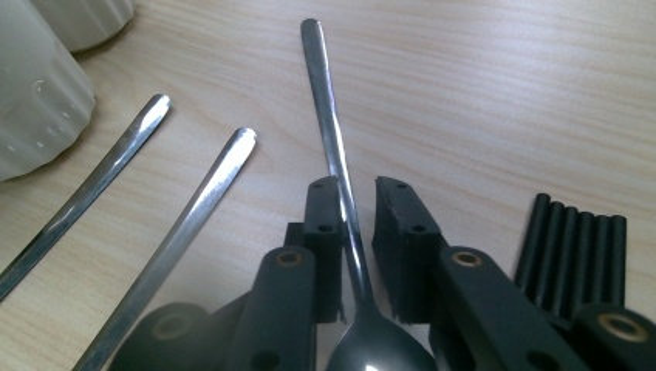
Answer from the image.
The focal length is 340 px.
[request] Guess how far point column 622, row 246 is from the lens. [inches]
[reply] 4.2 in.
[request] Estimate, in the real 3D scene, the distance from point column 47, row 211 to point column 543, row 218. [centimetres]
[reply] 17.2 cm.
